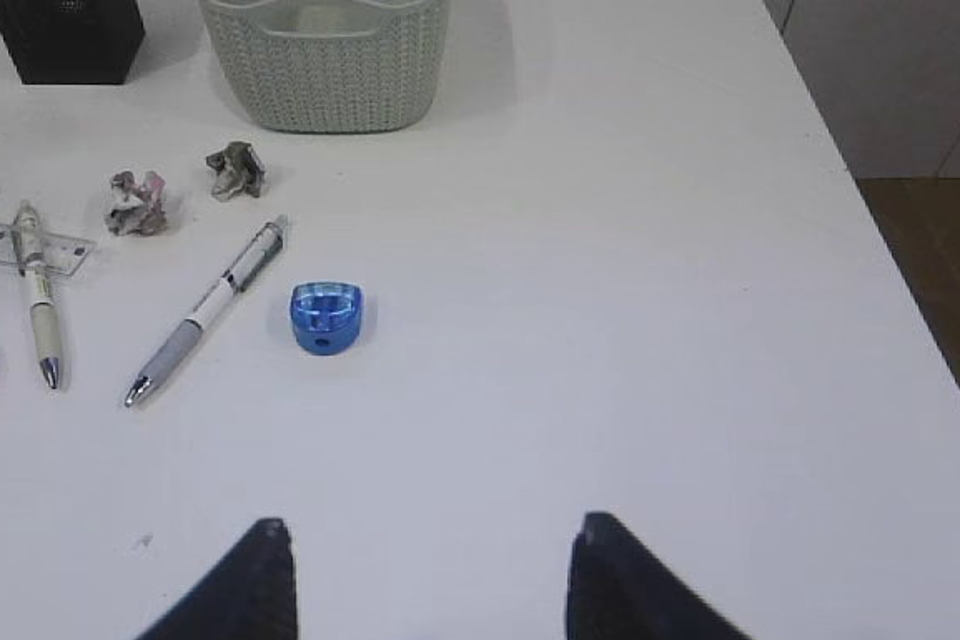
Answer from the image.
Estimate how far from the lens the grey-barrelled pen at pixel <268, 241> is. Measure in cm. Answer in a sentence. The camera sees the grey-barrelled pen at pixel <268, 241> at a depth of 46.7 cm.
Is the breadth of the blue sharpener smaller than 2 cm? no
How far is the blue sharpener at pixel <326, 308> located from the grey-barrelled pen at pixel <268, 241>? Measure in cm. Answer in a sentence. The actual distance between the blue sharpener at pixel <326, 308> and the grey-barrelled pen at pixel <268, 241> is close to 7.1 cm.
